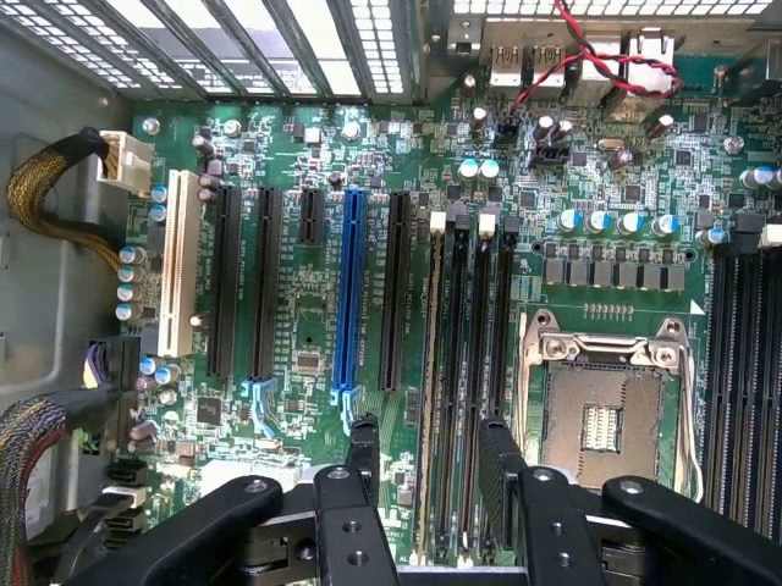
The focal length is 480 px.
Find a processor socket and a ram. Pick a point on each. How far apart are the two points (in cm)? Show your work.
Processor socket: at (605, 416), depth ≈ 21.2 cm
Ram: at (430, 404), depth ≈ 21.9 cm
Offset across the image ≈ 7.7 cm
Depth offset = 21.9 - 21.2 = 0.7 cm
Straight-line distance = sqrt(offset across the image^2 + depth offset^2) = sqrt(7.7^2 + 0.7^2) = 7.7 cm
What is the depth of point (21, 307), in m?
0.190
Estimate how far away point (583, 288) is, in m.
0.215
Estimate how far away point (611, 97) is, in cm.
20.2
